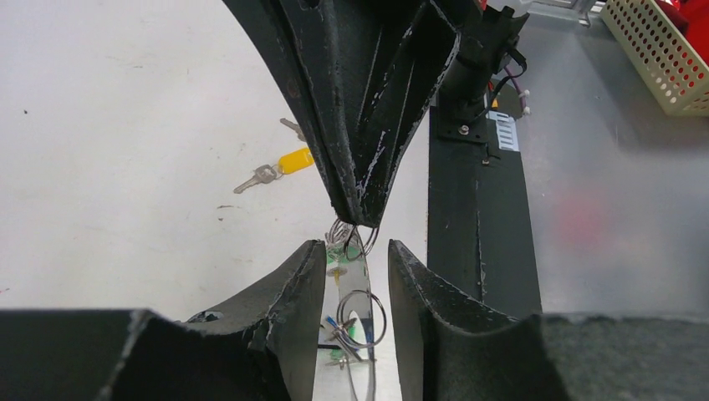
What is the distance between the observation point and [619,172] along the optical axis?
1.616 ft

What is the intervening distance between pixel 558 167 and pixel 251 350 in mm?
518

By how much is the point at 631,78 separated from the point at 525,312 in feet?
1.60

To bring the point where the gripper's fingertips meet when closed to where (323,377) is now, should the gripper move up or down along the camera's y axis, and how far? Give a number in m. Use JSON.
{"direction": "down", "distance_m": 0.131}

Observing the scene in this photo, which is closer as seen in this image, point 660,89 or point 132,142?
point 132,142

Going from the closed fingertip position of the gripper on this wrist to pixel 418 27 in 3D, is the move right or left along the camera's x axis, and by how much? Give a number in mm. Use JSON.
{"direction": "right", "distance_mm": 20}

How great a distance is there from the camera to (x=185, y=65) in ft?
1.48

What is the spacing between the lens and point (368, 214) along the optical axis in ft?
0.42

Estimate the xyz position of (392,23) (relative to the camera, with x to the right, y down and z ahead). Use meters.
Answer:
(0.010, -0.055, 0.109)

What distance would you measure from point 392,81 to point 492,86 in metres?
0.49

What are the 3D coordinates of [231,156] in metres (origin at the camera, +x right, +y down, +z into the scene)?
(-0.142, -0.053, 0.401)

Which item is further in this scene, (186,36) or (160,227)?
(186,36)

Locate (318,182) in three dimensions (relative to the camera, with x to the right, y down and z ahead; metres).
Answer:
(-0.045, -0.024, 0.403)

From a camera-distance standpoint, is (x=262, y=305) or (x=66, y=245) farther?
(x=66, y=245)

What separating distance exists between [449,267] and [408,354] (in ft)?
1.03

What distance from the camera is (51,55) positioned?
42.7 cm

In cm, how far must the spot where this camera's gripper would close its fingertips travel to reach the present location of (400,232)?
24.7

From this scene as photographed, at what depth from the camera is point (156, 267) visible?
0.33 m

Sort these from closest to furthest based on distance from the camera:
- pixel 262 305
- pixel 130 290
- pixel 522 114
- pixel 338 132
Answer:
pixel 262 305
pixel 338 132
pixel 130 290
pixel 522 114

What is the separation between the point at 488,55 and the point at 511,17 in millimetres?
48

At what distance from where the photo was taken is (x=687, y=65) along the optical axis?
1.711ft

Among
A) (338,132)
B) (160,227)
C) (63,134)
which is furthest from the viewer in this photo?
(63,134)

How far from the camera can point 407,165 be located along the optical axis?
438 mm

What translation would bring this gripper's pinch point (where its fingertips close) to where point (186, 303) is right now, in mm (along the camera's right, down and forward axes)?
(-153, 70, 174)

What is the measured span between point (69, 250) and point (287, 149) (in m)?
0.23

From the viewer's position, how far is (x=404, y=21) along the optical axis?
0.358ft

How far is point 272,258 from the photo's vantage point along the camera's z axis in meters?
0.35
